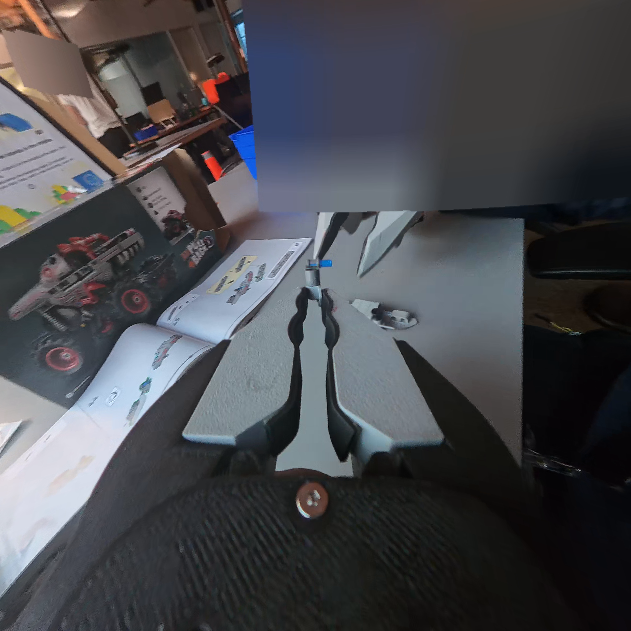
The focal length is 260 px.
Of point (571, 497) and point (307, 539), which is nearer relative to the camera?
point (307, 539)

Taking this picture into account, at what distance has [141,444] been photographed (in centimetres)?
6.3

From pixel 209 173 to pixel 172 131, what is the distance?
2.142 m

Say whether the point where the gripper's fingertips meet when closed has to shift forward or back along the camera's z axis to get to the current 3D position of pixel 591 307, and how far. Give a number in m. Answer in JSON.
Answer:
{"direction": "forward", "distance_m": 0.777}

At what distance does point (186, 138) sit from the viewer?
173.5 centimetres

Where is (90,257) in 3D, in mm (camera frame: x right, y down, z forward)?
(-227, -58, 267)

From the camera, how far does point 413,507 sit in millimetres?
49

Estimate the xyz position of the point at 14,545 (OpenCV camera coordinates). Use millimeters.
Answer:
(-208, 159, 183)

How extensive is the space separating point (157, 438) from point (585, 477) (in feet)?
0.954

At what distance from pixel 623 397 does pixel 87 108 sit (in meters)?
3.726

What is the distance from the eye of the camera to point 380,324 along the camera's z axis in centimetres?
21.9

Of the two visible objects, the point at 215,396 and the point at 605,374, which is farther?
the point at 605,374

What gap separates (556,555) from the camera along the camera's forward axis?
18.8cm

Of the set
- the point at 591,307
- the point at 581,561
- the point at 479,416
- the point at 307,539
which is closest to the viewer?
the point at 307,539

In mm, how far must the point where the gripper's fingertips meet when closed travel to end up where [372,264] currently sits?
57

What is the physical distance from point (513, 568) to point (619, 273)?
0.392 metres

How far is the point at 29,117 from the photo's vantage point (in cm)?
36.4

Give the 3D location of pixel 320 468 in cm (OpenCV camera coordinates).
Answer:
(0.3, 9.4, 16.4)

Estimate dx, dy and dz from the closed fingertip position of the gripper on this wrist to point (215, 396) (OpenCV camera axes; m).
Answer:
(-0.028, 0.038, -0.078)

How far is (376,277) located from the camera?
27.3 cm

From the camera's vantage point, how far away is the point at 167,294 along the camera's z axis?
1.122ft

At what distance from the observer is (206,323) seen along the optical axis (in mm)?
287

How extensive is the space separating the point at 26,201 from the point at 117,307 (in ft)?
0.681

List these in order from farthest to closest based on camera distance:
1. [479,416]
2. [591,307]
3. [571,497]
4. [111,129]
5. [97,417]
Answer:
[111,129], [591,307], [97,417], [571,497], [479,416]

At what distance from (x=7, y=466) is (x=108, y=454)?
0.124 m

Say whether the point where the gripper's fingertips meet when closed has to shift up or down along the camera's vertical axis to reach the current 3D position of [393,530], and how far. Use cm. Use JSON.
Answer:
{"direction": "down", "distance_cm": 5.2}
